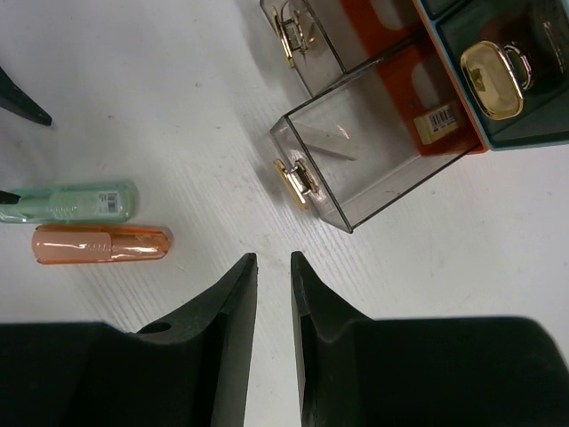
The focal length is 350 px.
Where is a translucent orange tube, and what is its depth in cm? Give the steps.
Pixel: (56, 244)
Edge pixels: (100, 226), (100, 261)
Size in pixels = 261 - 226 = 35 px
Real size ~ 2.4 cm
Depth = focal length * real size / size in pixels = 350 * 2.4 / 35 = 24.0 cm
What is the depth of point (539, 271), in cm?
31.9
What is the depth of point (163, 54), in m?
0.242
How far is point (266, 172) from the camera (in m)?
0.263
